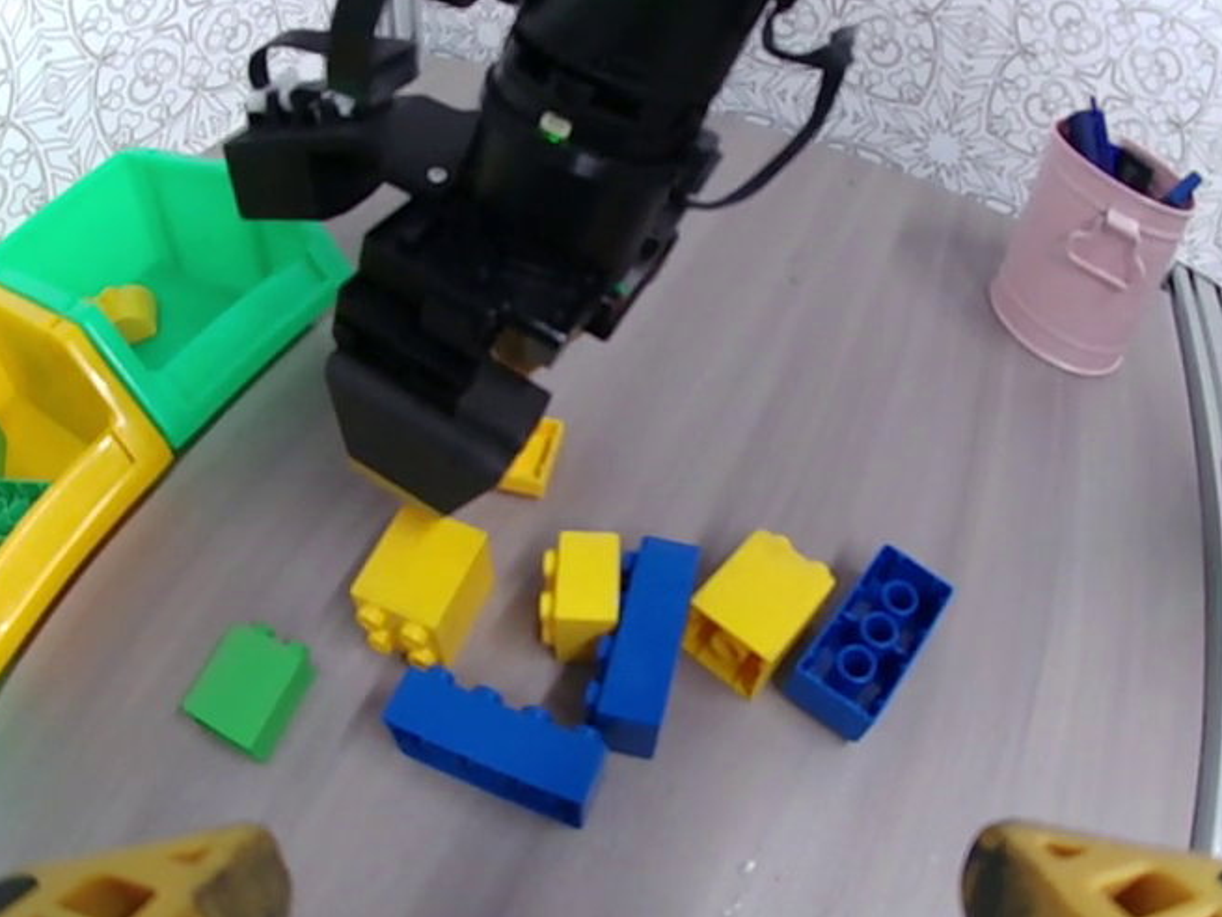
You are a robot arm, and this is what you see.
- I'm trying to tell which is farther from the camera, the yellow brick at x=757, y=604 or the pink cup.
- The pink cup
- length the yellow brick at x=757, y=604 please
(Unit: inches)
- 1.9 in
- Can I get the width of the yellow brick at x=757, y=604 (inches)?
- 1.3 in
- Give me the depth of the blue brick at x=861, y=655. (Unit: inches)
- 9.5 in
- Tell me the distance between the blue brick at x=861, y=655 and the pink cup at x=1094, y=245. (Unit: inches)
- 9.6 in
